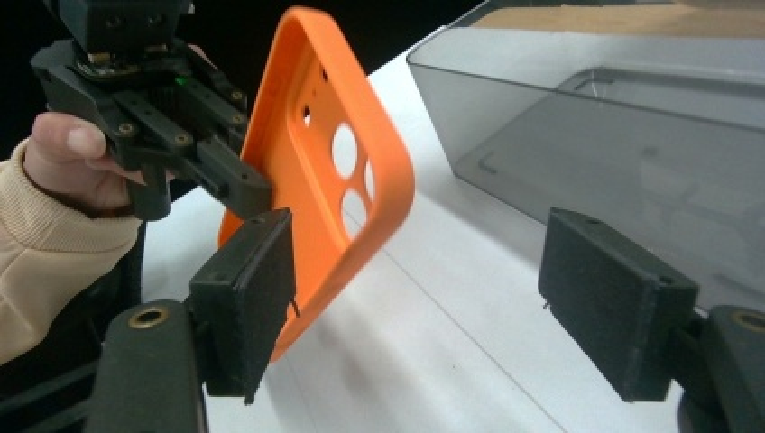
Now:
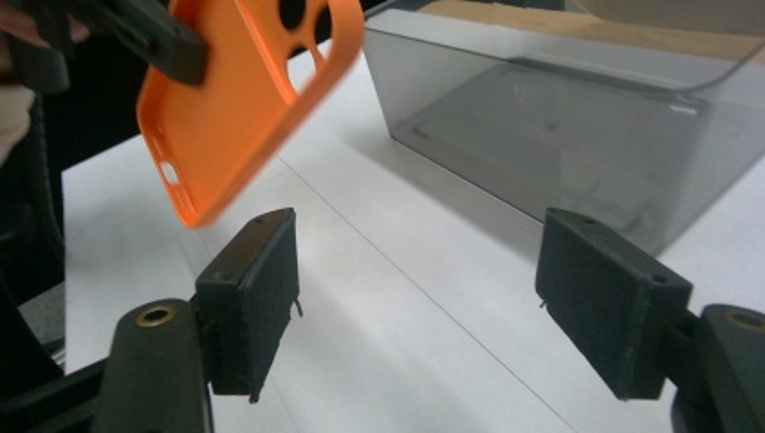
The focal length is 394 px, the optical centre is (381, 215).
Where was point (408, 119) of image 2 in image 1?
[472, 152]
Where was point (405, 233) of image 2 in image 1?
[477, 290]
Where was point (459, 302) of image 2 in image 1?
[550, 383]
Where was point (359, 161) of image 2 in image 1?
[421, 202]
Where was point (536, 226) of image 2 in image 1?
hidden
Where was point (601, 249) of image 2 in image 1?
on the gripper
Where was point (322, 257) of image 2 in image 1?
[385, 318]
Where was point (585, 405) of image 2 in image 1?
out of view
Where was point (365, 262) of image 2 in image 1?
[433, 326]
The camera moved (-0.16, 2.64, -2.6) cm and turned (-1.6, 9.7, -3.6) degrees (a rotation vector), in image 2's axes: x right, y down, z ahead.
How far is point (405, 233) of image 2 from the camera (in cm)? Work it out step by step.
In image 1: (477, 290)
Lens distortion: small
Corrected for the turn = (477, 290) rotated by (1.6, -9.7, 3.6) degrees = (404, 281)
Shift in y = 281 − 233 = 48 px
Pixels from centre = 281 − 215 = 66 px
Depth = (focal length × move down − pixels from centre × move ahead) / shift = (394 × 2.64 − 66 × (-2.6)) / 48 = (1040.16 − (-171.6)) / 48 = 1211.76 / 48 = 25.2 cm
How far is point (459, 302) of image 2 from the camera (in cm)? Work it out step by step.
In image 1: (550, 383)
Lens distortion: small
Corrected for the turn = (550, 383) rotated by (1.6, -9.7, 3.6) degrees = (465, 369)
Shift in y = 369 − 302 = 67 px
Pixels from centre = 369 − 215 = 154 px
Depth = (focal length × move down − pixels from centre × move ahead) / shift = (394 × 2.64 − 154 × (-2.6)) / 67 = (1040.16 − (-400.4)) / 67 = 1440.56 / 67 = 21.5 cm
